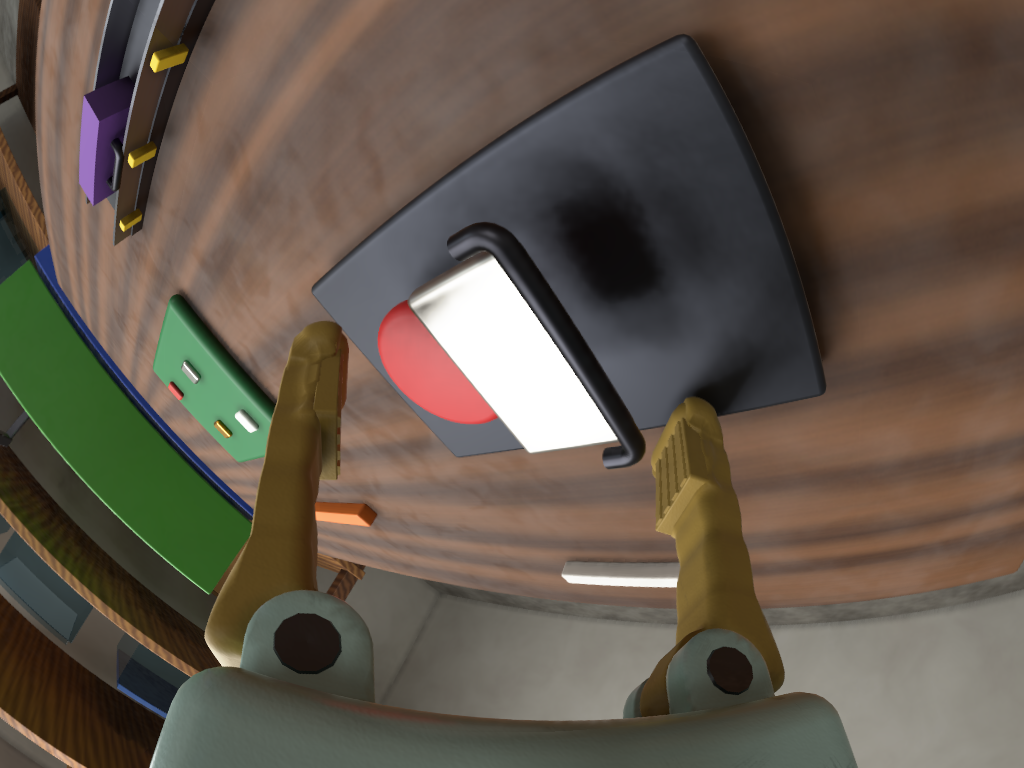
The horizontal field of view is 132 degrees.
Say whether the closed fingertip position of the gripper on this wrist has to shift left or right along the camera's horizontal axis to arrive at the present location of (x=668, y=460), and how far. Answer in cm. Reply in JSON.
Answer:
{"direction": "right", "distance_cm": 4.7}

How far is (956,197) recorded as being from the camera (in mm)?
69

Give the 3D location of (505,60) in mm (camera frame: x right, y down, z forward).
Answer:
(-2, -89, 100)

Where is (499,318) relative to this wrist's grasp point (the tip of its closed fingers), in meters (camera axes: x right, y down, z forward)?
(-0.003, -0.019, -0.036)

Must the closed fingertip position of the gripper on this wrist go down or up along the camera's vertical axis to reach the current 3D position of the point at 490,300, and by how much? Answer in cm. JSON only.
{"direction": "up", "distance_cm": 2.3}

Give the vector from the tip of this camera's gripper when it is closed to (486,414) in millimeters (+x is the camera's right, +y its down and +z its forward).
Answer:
(-9, 6, 14)

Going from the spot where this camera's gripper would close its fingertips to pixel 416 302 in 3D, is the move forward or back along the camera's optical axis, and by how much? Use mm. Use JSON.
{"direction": "back", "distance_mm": 30}

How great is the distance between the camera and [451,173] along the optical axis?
11.6 cm

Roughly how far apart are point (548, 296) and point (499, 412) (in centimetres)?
4.4

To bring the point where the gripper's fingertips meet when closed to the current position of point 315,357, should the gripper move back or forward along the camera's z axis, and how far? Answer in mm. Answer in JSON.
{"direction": "back", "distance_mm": 28}

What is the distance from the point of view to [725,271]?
0.339ft

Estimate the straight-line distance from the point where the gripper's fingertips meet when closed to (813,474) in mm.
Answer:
133

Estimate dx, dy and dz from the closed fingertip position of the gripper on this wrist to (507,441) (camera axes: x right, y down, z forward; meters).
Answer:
(-0.002, 0.020, 0.056)

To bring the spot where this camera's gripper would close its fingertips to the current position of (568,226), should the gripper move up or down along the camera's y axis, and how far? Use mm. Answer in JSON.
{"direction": "up", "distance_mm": 47}

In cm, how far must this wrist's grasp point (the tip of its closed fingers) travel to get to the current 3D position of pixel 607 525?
14.1

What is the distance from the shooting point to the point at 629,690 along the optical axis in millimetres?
1997

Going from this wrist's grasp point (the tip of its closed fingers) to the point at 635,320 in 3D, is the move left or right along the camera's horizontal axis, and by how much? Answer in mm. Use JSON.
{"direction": "right", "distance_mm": 36}

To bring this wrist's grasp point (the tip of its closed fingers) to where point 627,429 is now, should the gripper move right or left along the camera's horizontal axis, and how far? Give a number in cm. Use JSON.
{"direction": "right", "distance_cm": 2.8}

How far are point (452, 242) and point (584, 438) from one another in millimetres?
61

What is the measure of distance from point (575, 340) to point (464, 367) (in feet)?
0.113
